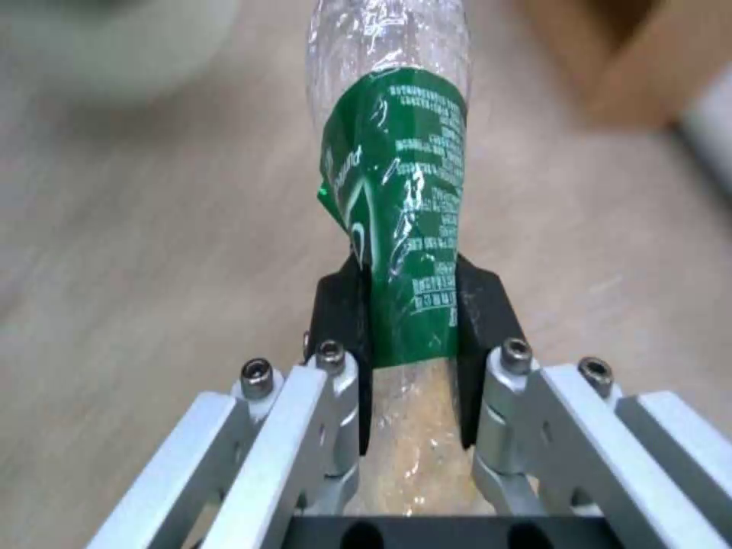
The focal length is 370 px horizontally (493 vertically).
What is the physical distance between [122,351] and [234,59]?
339 millimetres

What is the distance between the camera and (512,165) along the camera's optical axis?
62.5cm

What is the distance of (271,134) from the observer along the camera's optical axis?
0.470 meters

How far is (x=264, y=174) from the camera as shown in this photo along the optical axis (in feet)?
1.436

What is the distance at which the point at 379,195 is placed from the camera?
0.106m

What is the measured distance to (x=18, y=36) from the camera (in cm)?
39.6

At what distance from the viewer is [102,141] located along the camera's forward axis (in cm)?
38.1

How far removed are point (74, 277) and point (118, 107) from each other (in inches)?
6.78

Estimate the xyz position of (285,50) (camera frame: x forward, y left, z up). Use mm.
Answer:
(552, 119, 251)

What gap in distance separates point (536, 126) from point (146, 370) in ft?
2.307

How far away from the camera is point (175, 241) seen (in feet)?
1.177

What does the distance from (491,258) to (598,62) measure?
482mm

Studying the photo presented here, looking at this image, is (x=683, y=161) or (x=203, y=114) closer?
(x=203, y=114)

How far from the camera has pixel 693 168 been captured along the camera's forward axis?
2.657 ft

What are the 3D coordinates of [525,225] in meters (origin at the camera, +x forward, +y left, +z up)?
(0.564, -0.242, 0.057)

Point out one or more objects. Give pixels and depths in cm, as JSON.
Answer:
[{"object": "green label", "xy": [400, 206], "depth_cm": 10.4}]

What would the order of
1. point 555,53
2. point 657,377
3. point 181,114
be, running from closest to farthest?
point 181,114 → point 657,377 → point 555,53

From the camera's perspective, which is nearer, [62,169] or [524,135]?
[62,169]
